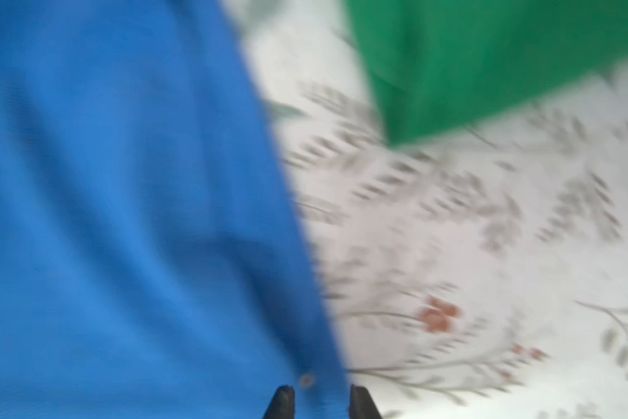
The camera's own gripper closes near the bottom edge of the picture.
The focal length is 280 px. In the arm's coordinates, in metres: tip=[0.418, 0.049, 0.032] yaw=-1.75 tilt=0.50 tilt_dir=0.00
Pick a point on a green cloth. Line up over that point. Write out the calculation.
Green cloth: at (459, 59)
Where the gripper would land: (324, 379)
Gap right in the picture ≈ 0.042 m
Gap up in the picture ≈ 0.102 m
Picture right, in the arm's axes = (cos(yaw), sin(yaw)) = (cos(-1.75), sin(-1.75)) = (-0.178, -0.984)
Picture up, in the arm's axes = (-sin(yaw), cos(yaw)) = (0.984, -0.178)
Move = gap right × picture right + gap up × picture up = 0.042 × (-0.178, -0.984) + 0.102 × (0.984, -0.178) = (0.093, -0.059) m
New position = tip + move = (0.418, 0.049) + (0.093, -0.059) = (0.511, -0.010) m
Length of the move = √(0.093² + (-0.059)²) = 0.110 m
Lined up before moving (within 0.02 m)? 0.110 ≥ 0.02, so no
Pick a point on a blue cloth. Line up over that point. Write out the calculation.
Blue cloth: at (123, 306)
Where the gripper would land: (324, 379)
Gap right in the picture ≈ -0.079 m
Gap up in the picture ≈ 0.027 m
Picture right, in the arm's axes = (cos(yaw), sin(yaw)) = (cos(-1.75), sin(-1.75)) = (-0.178, -0.984)
Picture up, in the arm's axes = (-sin(yaw), cos(yaw)) = (0.984, -0.178)
Move = gap right × picture right + gap up × picture up = -0.079 × (-0.178, -0.984) + 0.027 × (0.984, -0.178) = (0.041, 0.073) m
New position = tip + move = (0.418, 0.049) + (0.041, 0.073) = (0.459, 0.122) m
Length of the move = √(0.041² + 0.073²) = 0.084 m
Lined up before moving (within 0.02 m)? 0.084 ≥ 0.02, so no
